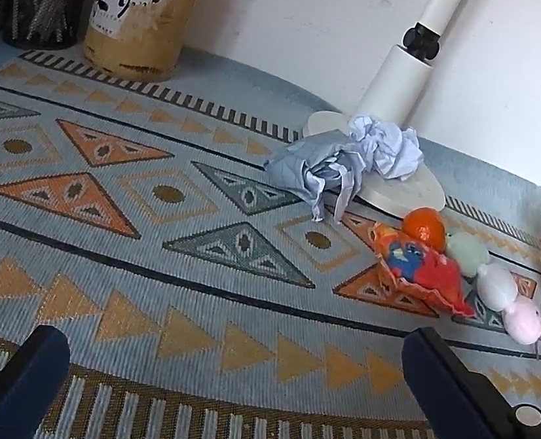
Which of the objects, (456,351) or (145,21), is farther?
(145,21)

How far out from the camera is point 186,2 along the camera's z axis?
0.295 meters

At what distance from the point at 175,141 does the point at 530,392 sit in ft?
1.041

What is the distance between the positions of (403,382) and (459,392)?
0.421ft

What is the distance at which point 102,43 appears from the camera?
0.298 meters

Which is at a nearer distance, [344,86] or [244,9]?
[244,9]

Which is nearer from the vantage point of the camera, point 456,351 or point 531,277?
point 456,351

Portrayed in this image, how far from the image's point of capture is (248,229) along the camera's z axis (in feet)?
0.773

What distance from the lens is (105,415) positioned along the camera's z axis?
12.2 centimetres

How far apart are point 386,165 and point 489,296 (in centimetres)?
13.2

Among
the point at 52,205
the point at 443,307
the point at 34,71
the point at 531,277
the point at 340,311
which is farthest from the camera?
the point at 531,277

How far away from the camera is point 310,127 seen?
35.2 centimetres

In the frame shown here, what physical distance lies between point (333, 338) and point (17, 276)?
0.502ft

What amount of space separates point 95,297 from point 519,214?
1.790 feet

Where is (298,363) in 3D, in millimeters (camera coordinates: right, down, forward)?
(14, 66, 177)

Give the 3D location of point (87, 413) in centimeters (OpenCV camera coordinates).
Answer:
(-6.3, 6.9, 11.9)

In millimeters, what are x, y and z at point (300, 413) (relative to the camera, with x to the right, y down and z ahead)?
(14, 82, 157)

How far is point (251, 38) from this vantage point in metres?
0.393

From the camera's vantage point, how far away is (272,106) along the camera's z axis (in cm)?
39.2

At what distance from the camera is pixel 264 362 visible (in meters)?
0.170

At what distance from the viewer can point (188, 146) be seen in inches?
10.92

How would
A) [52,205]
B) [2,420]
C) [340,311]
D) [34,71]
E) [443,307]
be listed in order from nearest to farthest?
[2,420], [52,205], [340,311], [443,307], [34,71]

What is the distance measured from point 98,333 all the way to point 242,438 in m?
0.070
